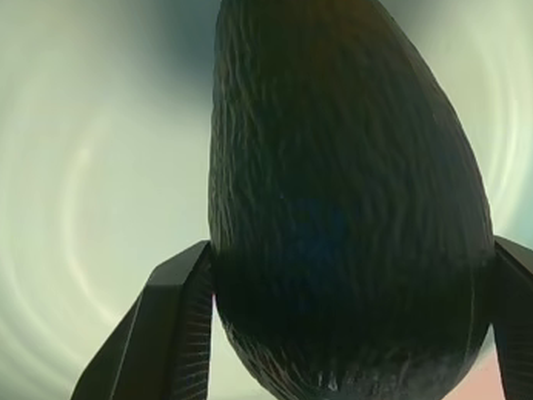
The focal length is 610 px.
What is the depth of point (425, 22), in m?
0.152
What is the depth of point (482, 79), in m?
0.168
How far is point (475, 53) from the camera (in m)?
0.162
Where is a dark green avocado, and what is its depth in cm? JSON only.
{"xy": [351, 237], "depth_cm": 9.7}
